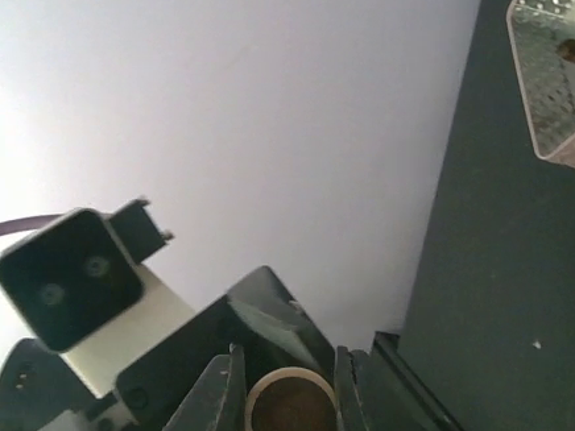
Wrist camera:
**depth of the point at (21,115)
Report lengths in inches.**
~25.5 inches

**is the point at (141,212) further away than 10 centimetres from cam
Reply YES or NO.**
YES

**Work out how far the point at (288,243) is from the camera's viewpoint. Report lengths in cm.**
~71.3 centimetres

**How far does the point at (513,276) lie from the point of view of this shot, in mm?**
~461 millimetres

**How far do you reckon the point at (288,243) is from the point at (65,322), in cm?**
~53.0 centimetres

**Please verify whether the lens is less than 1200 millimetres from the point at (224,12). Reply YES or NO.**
YES

